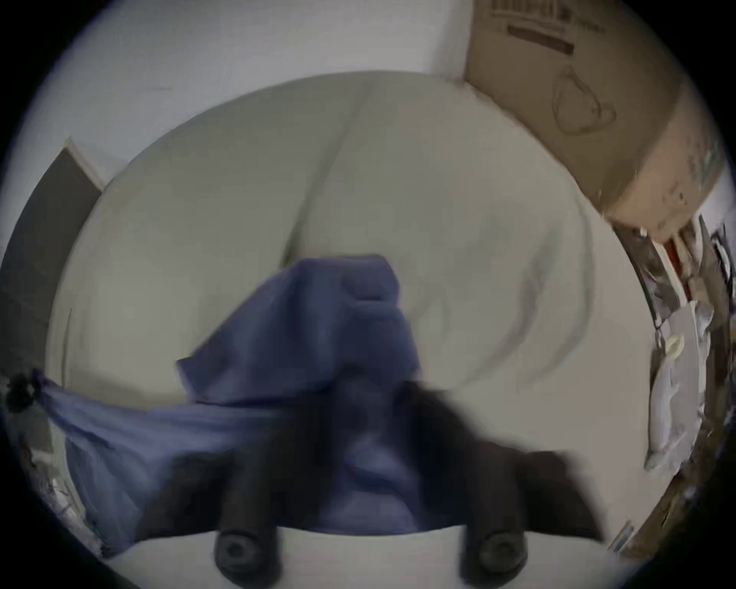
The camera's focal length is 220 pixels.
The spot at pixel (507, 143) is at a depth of 9 inches.
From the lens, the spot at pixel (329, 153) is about 7 inches away.
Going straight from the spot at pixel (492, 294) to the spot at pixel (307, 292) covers 5 inches.
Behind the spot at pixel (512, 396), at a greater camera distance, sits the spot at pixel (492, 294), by 1 inch.
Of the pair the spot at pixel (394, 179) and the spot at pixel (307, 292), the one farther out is the spot at pixel (394, 179).
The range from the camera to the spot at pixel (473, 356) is 4 inches.
